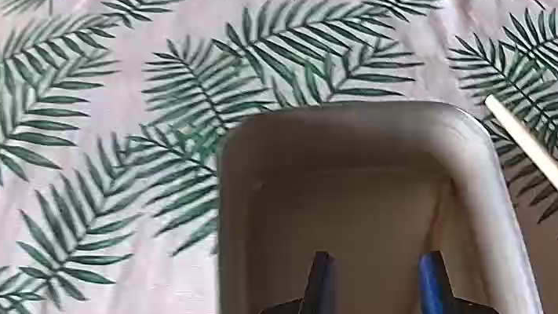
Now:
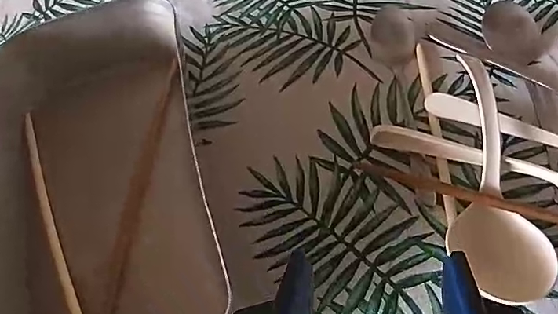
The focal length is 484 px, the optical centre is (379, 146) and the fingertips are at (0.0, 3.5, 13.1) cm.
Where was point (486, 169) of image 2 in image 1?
out of view
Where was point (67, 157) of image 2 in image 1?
[296, 270]
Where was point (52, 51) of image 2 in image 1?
[307, 139]
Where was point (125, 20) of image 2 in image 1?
[405, 123]
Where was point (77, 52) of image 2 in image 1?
[336, 146]
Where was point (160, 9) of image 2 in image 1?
[459, 125]
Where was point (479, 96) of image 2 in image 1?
out of view
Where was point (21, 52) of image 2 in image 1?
[267, 132]
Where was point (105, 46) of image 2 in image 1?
[373, 146]
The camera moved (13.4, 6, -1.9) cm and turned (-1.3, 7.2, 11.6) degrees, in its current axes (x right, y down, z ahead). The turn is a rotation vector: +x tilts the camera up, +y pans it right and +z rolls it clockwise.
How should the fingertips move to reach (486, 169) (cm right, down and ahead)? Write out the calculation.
Same point in image 1: out of view, so can't triangulate
Depth by eye ≈ 24.5 cm
Right of the camera = (x - centre x) * depth / focal length = (486 - 379) * 24.5 / 484 = 5.4 cm
Down from the camera = (y - centre y) * depth / focal length = (169 - 146) * 24.5 / 484 = 1.2 cm
Offset = (right, down, depth) - fingertips = (5.4, 1.2, 24.5) - (0.0, 3.5, 13.1) = (5.4, -2.3, 11.4) cm
Is that point where the fingertips would close? no
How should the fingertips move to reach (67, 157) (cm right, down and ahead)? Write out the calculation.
Same point in image 1: (296, 270)
Lens distortion: too large to triangulate
Depth by eye ≈ 23.8 cm
Right of the camera ≈ -18.1 cm
Down from the camera ≈ 0.6 cm
Offset = (right, down, depth) - fingertips = (-18.1, 0.6, 23.8) - (0.0, 3.5, 13.1) = (-18.1, -2.9, 10.7) cm
Is that point where the fingertips would close? no
